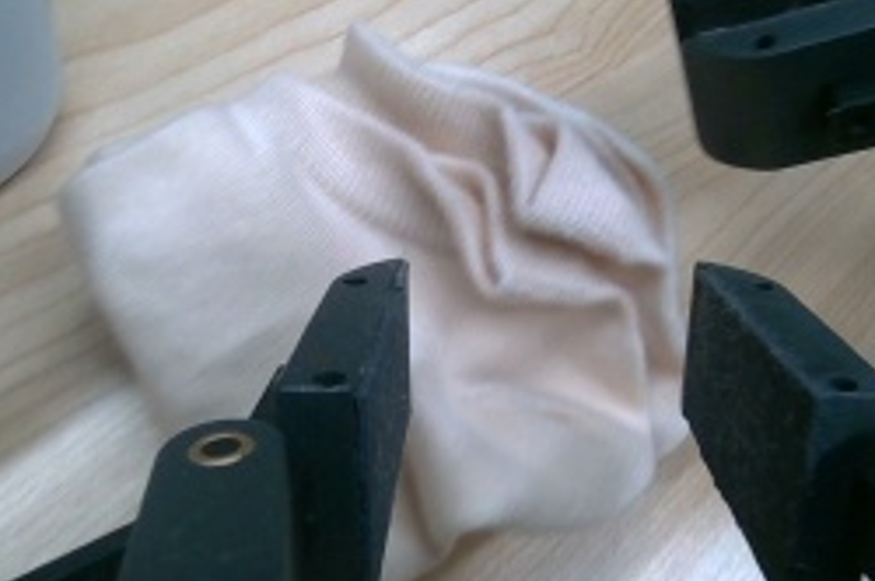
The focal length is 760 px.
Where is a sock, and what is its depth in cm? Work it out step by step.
Location: (435, 264)
Opposite edges: (298, 77), (521, 529)
Apparent span = sqrt((521 - 298)^2 + (529 - 77)^2) = 504 px
Actual span: about 8.2 cm
Depth = focal length * actual span / apparent span = 760 * 8.2 / 504 = 12.4 cm
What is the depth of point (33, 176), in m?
0.143
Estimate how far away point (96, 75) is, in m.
0.157
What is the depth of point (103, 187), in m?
0.103
